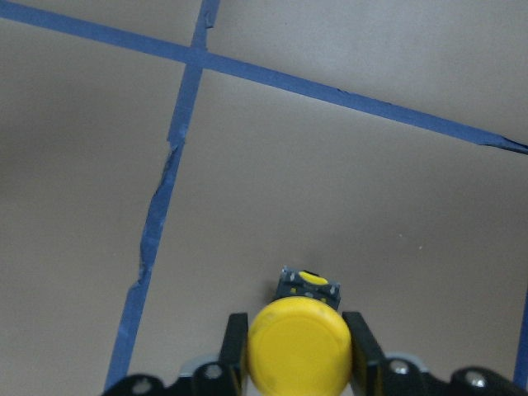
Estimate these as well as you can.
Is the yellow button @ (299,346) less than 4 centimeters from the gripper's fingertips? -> yes
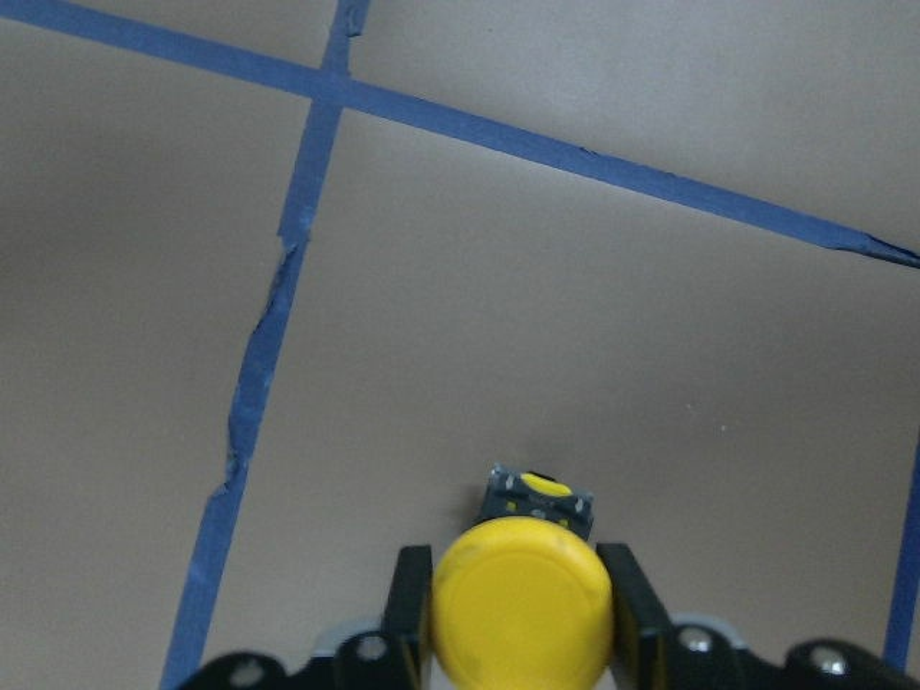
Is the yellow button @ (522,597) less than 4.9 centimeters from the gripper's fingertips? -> yes
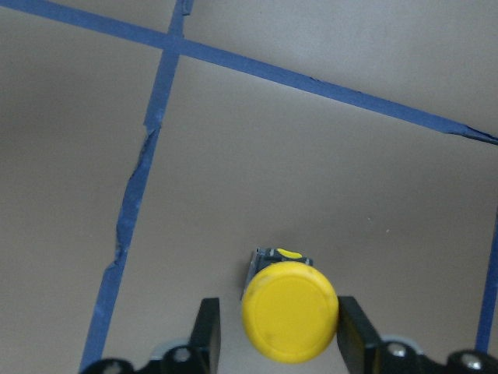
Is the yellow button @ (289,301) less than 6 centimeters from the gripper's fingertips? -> yes
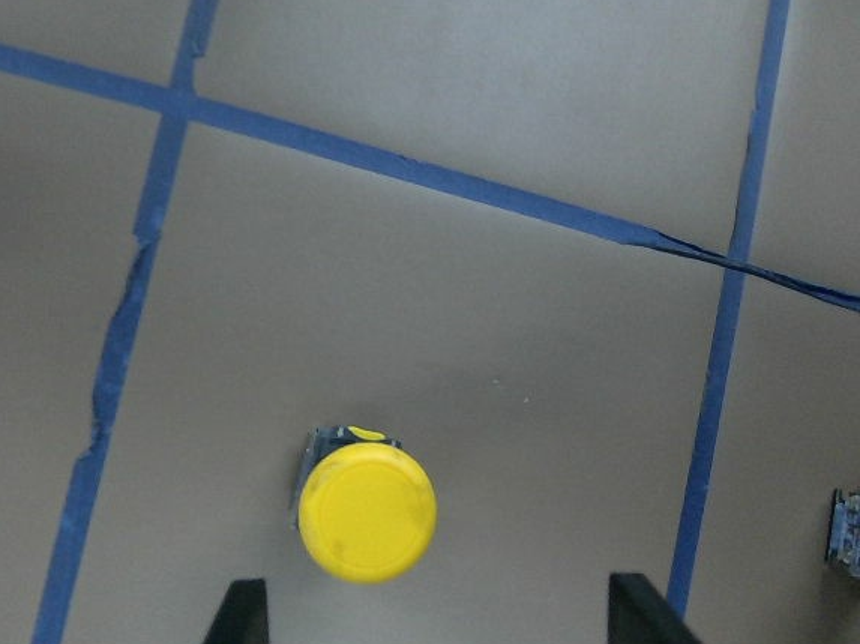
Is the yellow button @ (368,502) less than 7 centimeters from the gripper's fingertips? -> yes
